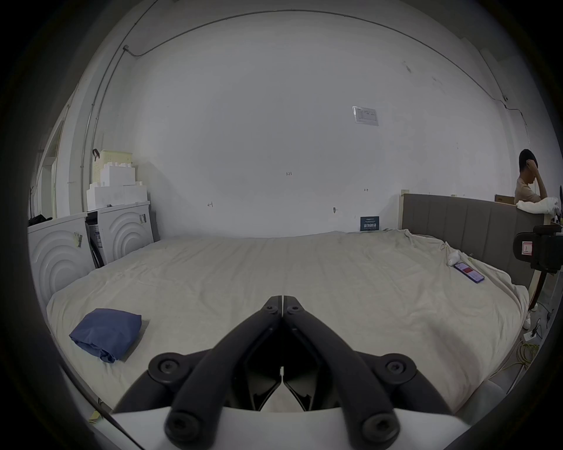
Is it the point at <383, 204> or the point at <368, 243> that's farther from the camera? the point at <383, 204>
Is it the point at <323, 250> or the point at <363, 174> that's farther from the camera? the point at <363, 174>
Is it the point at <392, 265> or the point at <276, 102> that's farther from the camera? the point at <276, 102>
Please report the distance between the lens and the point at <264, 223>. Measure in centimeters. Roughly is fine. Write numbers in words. one hundred twenty-seven centimetres
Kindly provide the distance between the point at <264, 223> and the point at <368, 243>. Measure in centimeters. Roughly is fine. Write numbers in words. seventy-five centimetres
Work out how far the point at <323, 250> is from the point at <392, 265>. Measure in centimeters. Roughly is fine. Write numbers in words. thirty-six centimetres
